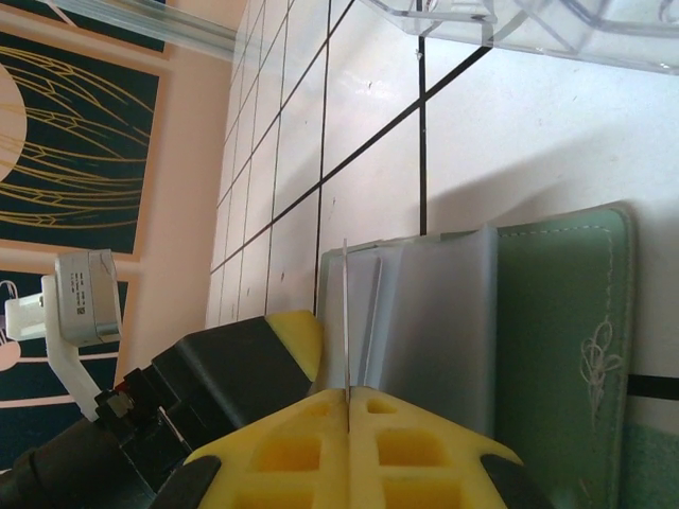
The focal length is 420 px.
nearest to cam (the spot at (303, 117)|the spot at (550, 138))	the spot at (550, 138)
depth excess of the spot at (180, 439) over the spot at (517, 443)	7 cm
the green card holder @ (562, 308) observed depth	9 cm
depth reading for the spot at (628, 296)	8 cm
